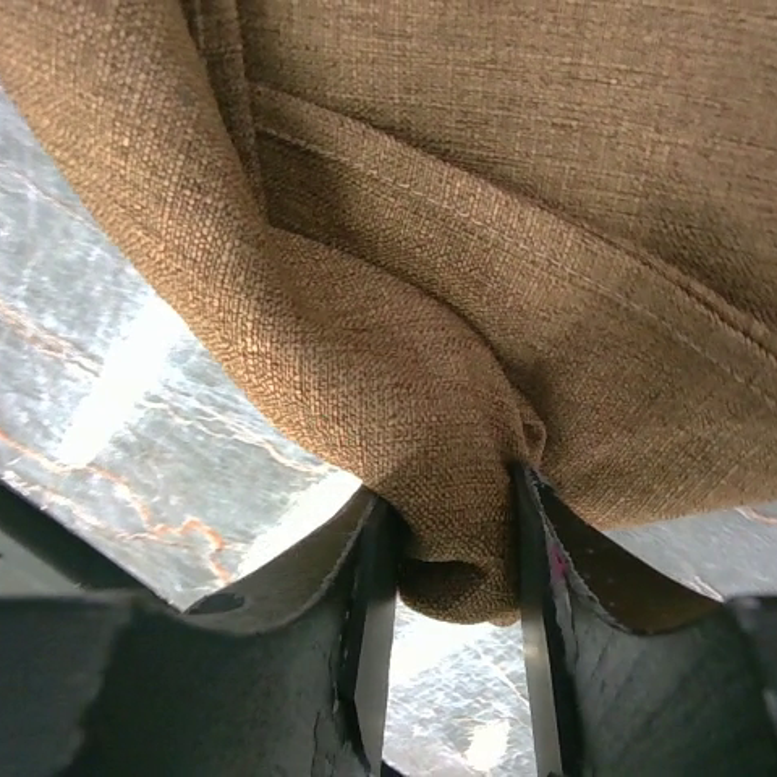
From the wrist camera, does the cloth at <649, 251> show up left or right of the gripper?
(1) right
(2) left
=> (1)
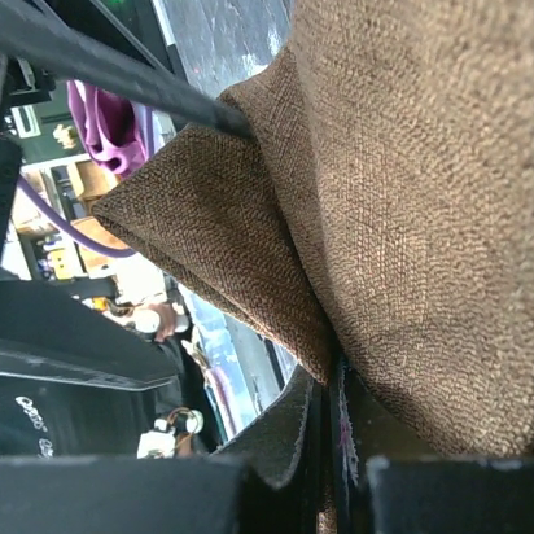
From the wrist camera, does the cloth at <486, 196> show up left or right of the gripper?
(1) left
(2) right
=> (2)
